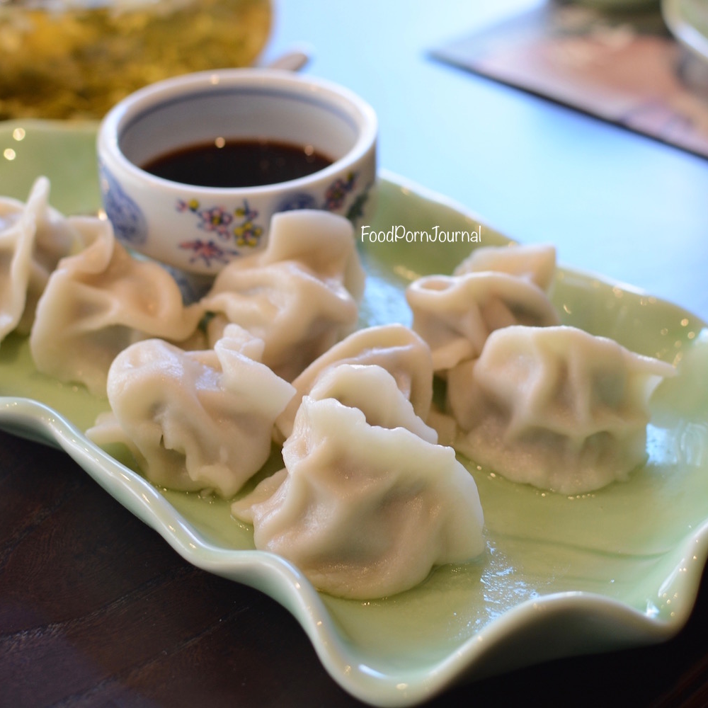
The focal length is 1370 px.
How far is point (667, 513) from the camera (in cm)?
30.4
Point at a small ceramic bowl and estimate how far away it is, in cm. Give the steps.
Location: (229, 115)
Edge pixels: (102, 190), (377, 128)
Apparent span = √((377 − 102)² + (190 − 128)²) = 282 px
Actual span ≈ 7.5 cm
Distance from the camera = focal length × actual span / apparent span = 1370 × 7.5 / 282 = 36.4 cm
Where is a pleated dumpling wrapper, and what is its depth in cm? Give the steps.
Location: (364, 490)
Edge pixels: (299, 408), (428, 573)
Apparent span = √((428 − 299)² + (573 − 408)²) = 209 px
Actual span ≈ 4.5 cm
Distance from the camera = focal length × actual span / apparent span = 1370 × 4.5 / 209 = 29.5 cm
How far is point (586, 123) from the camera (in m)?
0.466
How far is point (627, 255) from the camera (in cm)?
39.8
